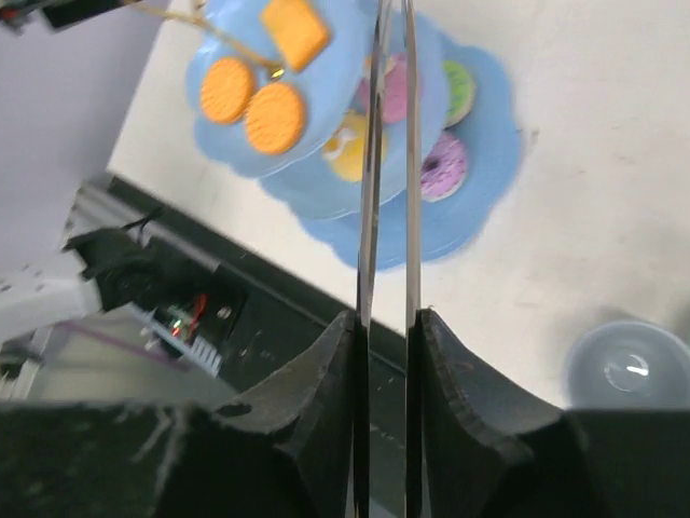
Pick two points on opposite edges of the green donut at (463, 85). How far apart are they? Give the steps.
Real size ~ 5.3 cm
Opposite edges: (458, 63), (461, 119)
Size in the image = sqrt((461 - 458)**2 + (119 - 63)**2) = 56 px
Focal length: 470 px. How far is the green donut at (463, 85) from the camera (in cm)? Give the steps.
Depth = focal length * real size / size in the image = 470 * 5.3 / 56 = 44.5 cm
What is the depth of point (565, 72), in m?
0.436
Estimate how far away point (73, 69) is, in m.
0.659
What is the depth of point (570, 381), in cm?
32.0
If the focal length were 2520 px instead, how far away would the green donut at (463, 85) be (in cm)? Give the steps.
Depth = focal length * real size / size in the image = 2520 * 5.3 / 56 = 238.5 cm
